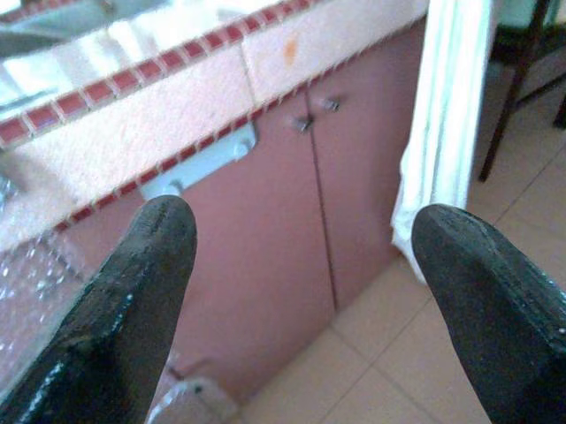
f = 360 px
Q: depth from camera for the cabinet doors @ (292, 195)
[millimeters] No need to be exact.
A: About 540mm
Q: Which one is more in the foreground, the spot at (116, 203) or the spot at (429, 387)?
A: The spot at (116, 203)
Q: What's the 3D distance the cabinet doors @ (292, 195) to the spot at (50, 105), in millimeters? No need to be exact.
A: About 347mm
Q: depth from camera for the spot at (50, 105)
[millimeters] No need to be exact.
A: About 238mm
